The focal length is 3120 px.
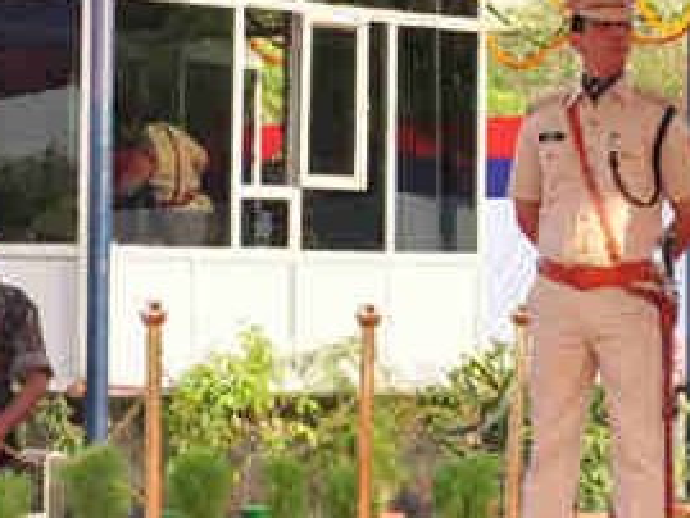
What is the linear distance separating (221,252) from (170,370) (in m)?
0.91

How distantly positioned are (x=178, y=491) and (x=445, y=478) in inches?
53.1

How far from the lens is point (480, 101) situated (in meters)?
19.7

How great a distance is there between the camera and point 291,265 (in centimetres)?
1759

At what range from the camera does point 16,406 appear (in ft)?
38.9

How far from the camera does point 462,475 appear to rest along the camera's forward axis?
41.6 ft

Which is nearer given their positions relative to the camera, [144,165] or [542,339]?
[542,339]

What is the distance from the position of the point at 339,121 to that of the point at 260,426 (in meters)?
2.77

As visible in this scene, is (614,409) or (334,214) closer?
(614,409)

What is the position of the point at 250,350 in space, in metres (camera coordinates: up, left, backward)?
(-0.48, 0.50, -16.43)

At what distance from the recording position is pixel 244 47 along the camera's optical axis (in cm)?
1732

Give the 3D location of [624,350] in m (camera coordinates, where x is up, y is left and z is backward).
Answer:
(-0.27, -0.81, -9.08)

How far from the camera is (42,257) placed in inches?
637

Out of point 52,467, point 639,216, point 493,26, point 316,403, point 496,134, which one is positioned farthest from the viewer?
point 496,134

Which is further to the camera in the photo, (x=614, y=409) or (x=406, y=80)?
(x=406, y=80)

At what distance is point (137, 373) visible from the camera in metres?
16.3

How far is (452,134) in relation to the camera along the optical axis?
19.3 m

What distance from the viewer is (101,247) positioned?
15.6m

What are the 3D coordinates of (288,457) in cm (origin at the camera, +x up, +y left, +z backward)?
(-79, 22, -1243)

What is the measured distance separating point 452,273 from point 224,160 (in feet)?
8.03

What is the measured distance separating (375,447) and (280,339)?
4.38 m

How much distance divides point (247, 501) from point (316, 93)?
3.03 meters

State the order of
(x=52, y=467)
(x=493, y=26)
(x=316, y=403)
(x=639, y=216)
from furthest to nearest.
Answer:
(x=493, y=26) → (x=316, y=403) → (x=52, y=467) → (x=639, y=216)
